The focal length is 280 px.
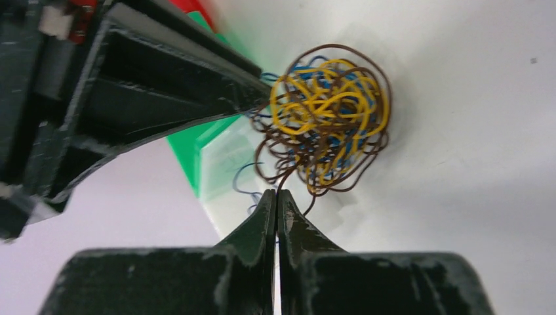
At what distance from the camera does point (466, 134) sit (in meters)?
0.14

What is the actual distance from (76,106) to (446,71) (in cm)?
16.2

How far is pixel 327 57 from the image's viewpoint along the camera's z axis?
0.19 meters

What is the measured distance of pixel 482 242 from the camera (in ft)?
0.50

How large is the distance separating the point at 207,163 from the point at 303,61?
12.7cm

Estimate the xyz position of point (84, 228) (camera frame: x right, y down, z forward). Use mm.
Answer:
(-421, 149, 596)

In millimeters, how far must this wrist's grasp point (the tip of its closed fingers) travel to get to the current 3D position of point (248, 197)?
235

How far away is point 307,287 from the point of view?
1.26 inches

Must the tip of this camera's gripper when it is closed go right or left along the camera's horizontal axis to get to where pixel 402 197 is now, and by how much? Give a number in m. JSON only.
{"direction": "right", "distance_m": 0.082}

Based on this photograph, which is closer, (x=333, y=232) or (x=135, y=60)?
(x=135, y=60)

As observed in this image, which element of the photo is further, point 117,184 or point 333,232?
point 117,184

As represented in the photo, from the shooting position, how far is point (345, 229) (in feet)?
0.85

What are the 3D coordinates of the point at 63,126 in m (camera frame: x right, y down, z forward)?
(-0.090, -0.013, 0.115)

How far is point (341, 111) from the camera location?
154mm

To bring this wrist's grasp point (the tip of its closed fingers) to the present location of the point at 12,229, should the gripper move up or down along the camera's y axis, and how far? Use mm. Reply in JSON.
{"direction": "down", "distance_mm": 23}

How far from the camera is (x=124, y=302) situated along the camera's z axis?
30 mm

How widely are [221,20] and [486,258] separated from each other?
301mm

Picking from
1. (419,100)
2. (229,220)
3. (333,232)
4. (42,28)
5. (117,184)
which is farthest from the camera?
(117,184)

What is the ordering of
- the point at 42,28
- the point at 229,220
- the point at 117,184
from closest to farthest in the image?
the point at 42,28 < the point at 229,220 < the point at 117,184

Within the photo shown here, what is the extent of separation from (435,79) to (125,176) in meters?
0.68

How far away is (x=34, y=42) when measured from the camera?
9.5 centimetres

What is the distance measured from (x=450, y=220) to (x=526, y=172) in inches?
2.05

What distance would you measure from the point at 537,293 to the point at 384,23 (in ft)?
0.51

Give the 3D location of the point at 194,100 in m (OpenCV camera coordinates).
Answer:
(-0.044, -0.029, 0.140)

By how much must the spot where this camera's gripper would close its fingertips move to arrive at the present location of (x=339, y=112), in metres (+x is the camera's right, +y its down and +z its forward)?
(0.032, -0.043, 0.002)

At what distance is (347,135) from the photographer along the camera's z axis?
0.16 m

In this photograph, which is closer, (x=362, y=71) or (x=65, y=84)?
(x=65, y=84)
